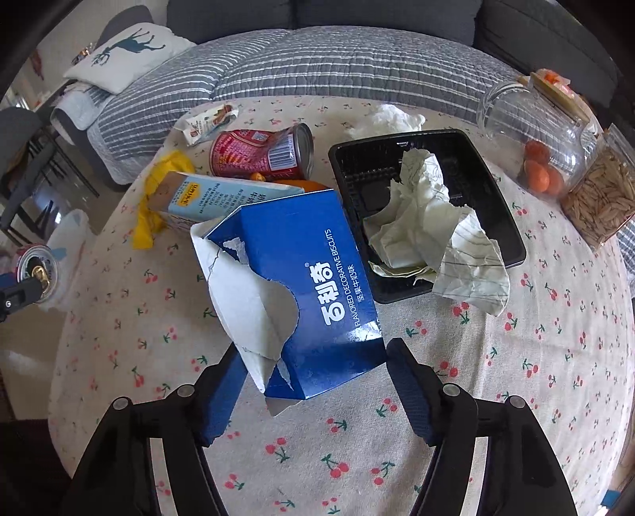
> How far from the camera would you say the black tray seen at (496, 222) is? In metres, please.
0.133 metres
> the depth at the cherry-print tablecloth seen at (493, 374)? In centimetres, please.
12.4 centimetres
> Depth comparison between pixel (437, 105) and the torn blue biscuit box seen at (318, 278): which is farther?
pixel (437, 105)
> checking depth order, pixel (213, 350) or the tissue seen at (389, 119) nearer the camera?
pixel (213, 350)
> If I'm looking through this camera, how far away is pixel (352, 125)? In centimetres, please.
23.5 centimetres
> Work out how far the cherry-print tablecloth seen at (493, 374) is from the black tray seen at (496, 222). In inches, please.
4.0 inches
